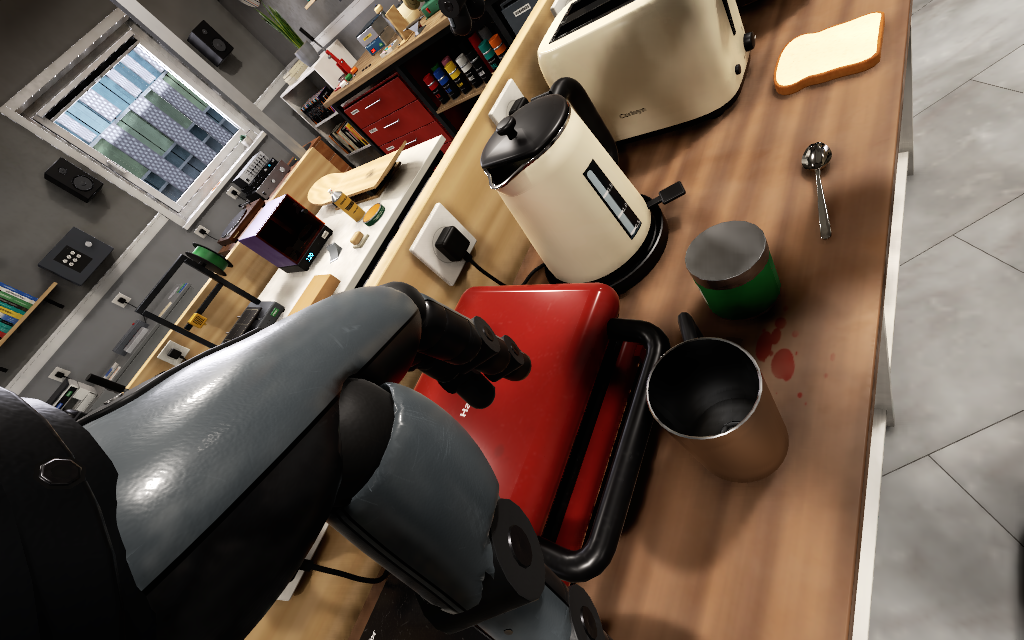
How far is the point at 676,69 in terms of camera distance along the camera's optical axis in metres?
0.604

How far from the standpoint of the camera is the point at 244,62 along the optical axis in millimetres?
3875

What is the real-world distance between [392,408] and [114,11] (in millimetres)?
4844

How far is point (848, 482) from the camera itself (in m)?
0.341

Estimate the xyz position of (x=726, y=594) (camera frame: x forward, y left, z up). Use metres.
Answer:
(0.348, -0.168, -0.214)

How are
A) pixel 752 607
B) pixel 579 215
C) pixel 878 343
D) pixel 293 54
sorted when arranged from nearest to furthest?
1. pixel 752 607
2. pixel 878 343
3. pixel 579 215
4. pixel 293 54

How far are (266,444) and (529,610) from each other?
0.073 metres

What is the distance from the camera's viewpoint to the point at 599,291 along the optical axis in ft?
1.441

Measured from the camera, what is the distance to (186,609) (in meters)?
0.051

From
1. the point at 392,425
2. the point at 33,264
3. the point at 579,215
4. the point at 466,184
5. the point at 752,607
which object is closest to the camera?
the point at 392,425

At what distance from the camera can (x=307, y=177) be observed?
2.274m

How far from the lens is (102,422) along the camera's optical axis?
0.061m

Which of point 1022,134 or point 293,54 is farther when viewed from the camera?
point 293,54

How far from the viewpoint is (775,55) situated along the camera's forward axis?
2.135 ft

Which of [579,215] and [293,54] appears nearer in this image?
[579,215]

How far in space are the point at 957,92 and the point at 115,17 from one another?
492.4 cm

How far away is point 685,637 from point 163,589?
16.14 inches

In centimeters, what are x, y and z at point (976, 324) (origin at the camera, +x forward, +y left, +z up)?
(107.6, -112.2, -1.1)

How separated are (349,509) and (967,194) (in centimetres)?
178.5

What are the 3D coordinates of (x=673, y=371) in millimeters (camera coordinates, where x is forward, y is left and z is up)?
(381, -138, -44)

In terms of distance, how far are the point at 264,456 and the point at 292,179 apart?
2512 millimetres

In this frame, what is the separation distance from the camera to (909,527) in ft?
3.143

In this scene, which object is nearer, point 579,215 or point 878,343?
point 878,343
